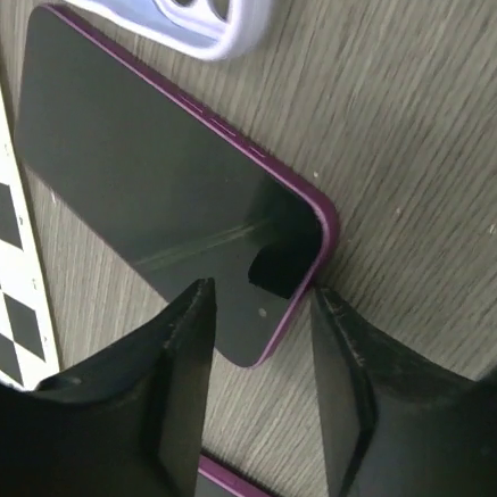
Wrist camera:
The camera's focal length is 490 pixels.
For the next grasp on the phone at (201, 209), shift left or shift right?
left
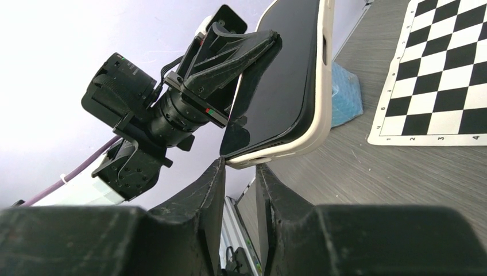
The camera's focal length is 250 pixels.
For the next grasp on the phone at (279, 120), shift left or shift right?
right
